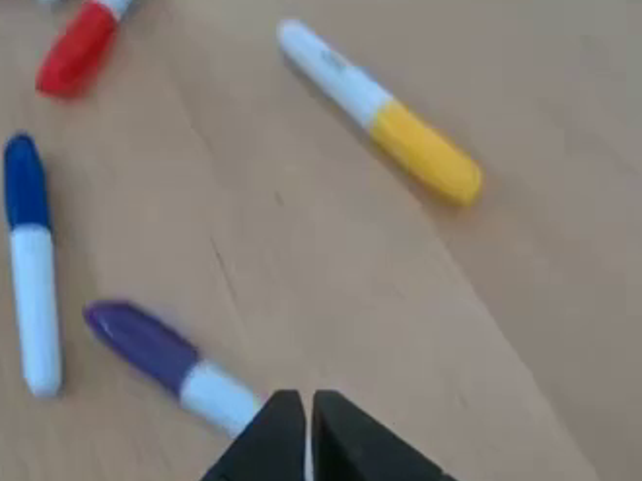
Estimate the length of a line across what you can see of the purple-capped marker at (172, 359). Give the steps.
Physical size ~ 1.5 cm
Edge pixels: (154, 382), (188, 339)
Size in the image = sqrt((188 - 154)**2 + (382 - 339)**2) = 55 px
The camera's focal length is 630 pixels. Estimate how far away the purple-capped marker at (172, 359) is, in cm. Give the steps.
Depth = focal length * physical size / size in the image = 630 * 1.5 / 55 = 17.2 cm
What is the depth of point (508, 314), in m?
0.166
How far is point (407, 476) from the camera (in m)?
0.074
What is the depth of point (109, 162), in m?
0.209
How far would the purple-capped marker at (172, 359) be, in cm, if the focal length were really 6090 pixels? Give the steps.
Depth = focal length * physical size / size in the image = 6090 * 1.5 / 55 = 166.1 cm
